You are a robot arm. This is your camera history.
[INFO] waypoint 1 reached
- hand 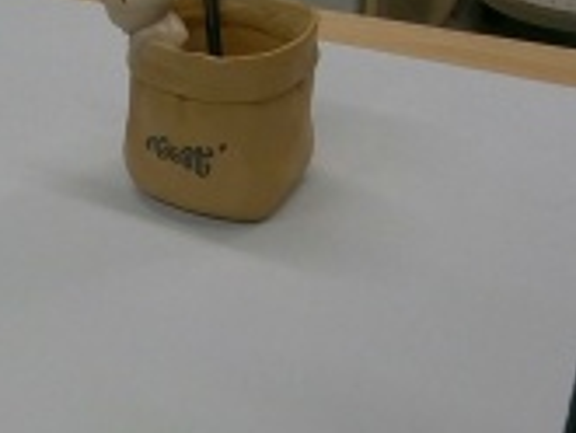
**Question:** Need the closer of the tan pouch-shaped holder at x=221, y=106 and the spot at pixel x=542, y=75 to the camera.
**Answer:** the tan pouch-shaped holder at x=221, y=106

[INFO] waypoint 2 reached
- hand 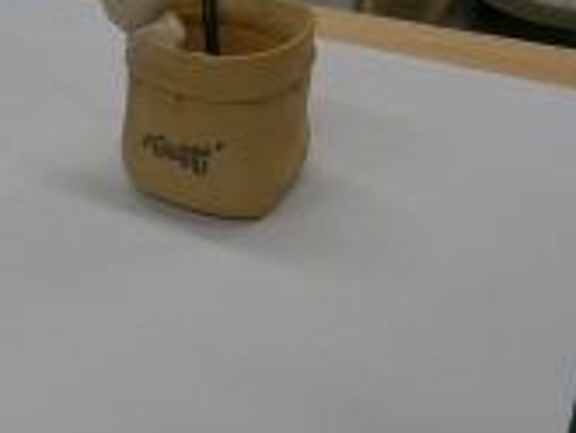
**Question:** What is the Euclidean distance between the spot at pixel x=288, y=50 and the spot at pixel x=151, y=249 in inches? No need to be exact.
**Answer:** 4 in

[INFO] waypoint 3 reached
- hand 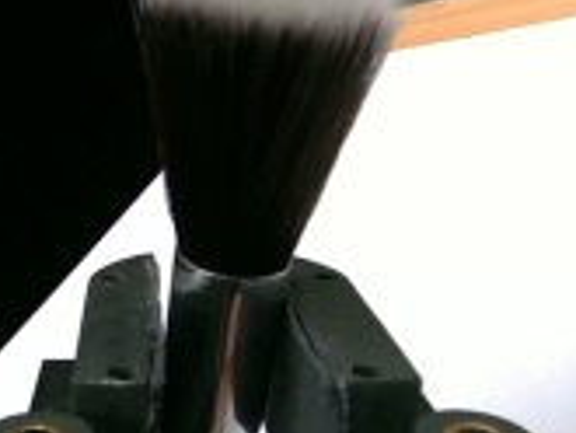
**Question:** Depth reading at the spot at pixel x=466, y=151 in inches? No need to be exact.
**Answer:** 16 in

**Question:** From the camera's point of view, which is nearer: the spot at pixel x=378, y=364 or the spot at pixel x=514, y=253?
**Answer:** the spot at pixel x=378, y=364

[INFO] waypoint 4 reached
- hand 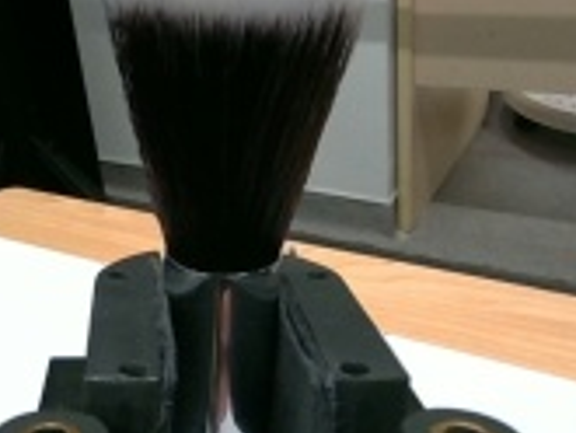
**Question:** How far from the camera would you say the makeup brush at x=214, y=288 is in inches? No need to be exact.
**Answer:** 4 in

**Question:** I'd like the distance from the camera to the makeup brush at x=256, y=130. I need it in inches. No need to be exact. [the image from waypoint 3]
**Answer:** 3 in

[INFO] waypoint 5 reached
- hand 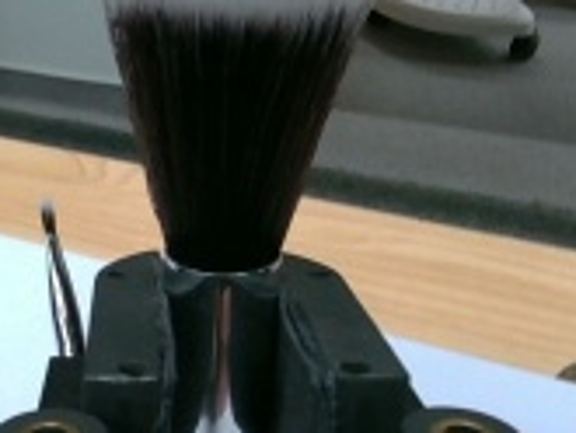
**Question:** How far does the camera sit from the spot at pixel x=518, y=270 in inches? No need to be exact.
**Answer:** 14 in

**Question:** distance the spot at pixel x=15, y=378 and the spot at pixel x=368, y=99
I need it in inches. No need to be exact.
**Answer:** 58 in

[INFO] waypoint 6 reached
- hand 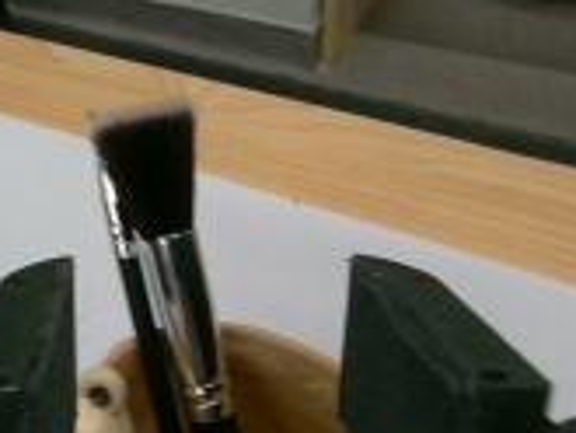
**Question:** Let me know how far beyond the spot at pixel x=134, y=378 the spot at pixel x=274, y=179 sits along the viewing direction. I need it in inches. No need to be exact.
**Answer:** 8 in

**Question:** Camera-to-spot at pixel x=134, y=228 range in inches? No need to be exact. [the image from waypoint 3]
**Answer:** 21 in

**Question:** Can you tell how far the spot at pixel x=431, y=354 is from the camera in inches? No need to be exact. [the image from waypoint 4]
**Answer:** 16 in

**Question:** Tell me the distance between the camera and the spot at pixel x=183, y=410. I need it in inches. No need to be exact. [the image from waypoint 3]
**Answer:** 3 in

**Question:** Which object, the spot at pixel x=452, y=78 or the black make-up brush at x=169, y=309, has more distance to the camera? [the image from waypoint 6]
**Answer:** the spot at pixel x=452, y=78

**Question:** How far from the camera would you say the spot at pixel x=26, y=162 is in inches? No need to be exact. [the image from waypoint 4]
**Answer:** 63 in

